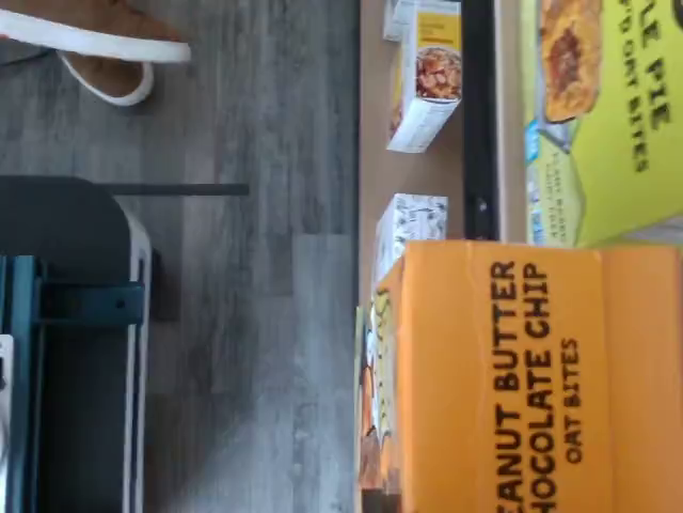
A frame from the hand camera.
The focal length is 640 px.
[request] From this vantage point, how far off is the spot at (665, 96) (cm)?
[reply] About 20.2 cm.
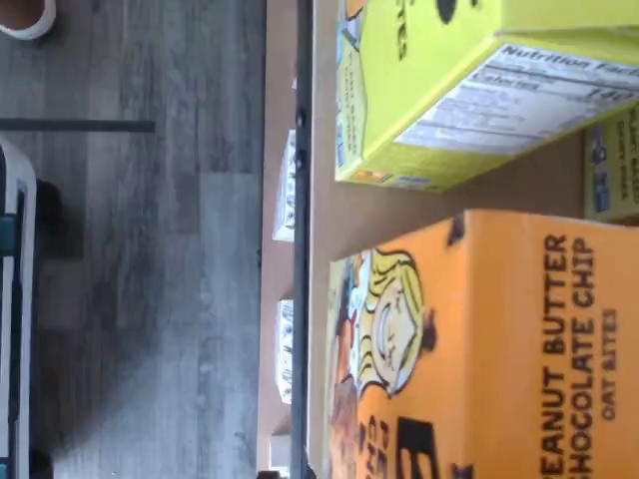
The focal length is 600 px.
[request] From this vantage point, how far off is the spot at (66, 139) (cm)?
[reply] About 94.9 cm.
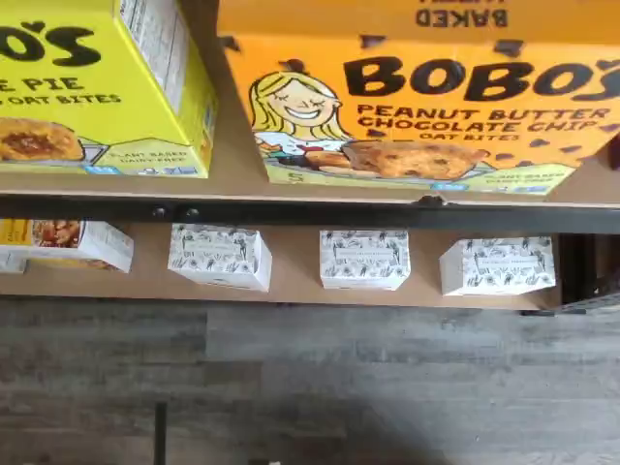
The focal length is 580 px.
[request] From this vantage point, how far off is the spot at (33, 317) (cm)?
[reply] About 105.2 cm.
